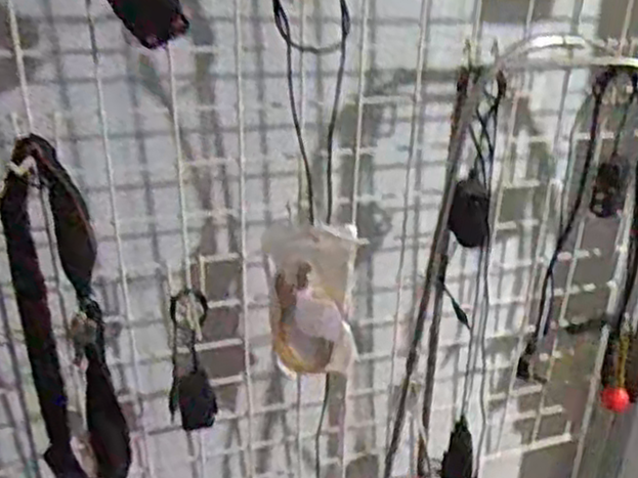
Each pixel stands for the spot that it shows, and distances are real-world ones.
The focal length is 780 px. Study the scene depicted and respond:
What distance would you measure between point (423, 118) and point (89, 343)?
33.5cm

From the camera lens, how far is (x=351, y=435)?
0.85 meters

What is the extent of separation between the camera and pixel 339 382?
0.76m

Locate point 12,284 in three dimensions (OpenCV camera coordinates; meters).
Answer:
(-0.230, 0.035, 0.627)

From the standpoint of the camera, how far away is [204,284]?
67.5 centimetres

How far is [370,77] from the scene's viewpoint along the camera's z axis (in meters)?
0.67

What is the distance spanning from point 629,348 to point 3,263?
617mm

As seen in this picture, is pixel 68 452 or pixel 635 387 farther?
pixel 635 387

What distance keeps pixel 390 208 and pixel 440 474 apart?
11.94 inches

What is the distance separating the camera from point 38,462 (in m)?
0.71

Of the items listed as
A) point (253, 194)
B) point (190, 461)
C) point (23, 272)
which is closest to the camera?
point (23, 272)

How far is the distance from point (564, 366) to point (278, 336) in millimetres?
367

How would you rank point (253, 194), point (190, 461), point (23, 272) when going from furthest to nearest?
point (190, 461)
point (253, 194)
point (23, 272)

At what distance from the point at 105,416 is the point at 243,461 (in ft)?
0.66

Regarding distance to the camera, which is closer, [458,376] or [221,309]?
[221,309]

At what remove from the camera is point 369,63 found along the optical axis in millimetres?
665

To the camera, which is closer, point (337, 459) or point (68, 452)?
point (68, 452)

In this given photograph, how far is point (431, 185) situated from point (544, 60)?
155 millimetres

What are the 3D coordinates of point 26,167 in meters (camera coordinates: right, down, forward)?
(-0.191, -0.047, 0.545)

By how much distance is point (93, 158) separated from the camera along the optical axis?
0.65 metres

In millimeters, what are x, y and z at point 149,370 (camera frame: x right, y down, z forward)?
(-149, 117, 716)

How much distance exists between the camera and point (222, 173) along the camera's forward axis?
67.7cm

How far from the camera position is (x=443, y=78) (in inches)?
26.76
